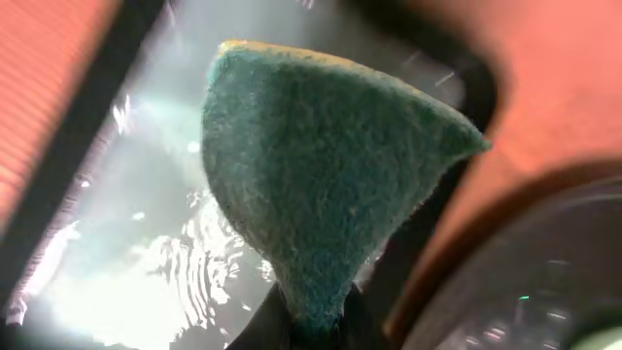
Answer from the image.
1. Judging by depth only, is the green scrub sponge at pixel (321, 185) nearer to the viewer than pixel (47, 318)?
Yes
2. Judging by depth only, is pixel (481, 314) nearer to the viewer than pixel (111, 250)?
No
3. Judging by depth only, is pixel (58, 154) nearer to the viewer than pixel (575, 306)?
Yes
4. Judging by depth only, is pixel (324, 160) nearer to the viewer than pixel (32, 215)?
Yes
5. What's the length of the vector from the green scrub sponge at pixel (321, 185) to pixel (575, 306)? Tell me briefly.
~27 centimeters
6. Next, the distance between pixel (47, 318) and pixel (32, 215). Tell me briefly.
Around 6 centimeters, point to point.
